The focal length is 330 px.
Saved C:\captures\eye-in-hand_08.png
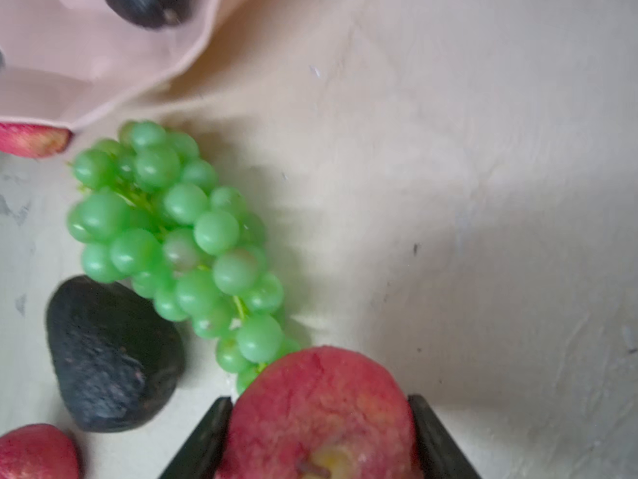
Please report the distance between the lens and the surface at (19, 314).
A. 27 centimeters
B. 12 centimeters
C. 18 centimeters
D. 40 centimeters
A

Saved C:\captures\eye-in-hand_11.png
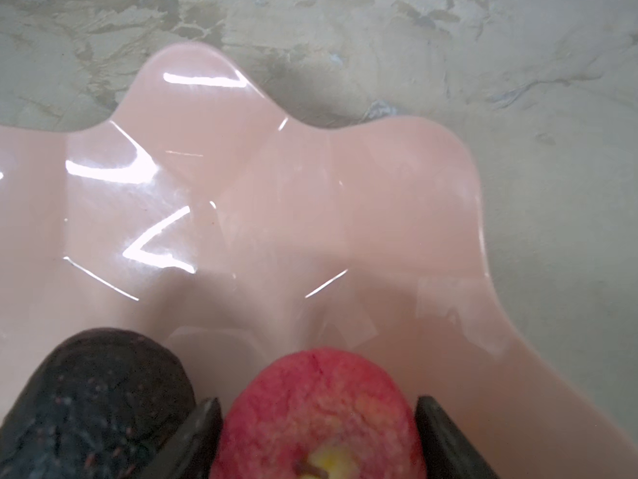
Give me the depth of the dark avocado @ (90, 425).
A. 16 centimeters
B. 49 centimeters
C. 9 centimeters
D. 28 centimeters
C

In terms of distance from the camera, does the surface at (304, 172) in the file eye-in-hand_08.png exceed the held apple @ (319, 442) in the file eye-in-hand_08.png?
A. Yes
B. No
A

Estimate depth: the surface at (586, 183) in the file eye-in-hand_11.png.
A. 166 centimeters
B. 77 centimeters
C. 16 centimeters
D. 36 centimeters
C

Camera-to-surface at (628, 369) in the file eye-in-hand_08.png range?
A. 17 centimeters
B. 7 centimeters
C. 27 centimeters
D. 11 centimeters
D

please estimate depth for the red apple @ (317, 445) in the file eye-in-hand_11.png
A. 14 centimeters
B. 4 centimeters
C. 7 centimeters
C

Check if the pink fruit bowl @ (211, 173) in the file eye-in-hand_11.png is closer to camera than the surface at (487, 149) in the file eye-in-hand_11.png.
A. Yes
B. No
A

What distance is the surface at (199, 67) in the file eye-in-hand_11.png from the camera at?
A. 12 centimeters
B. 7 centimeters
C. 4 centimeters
A

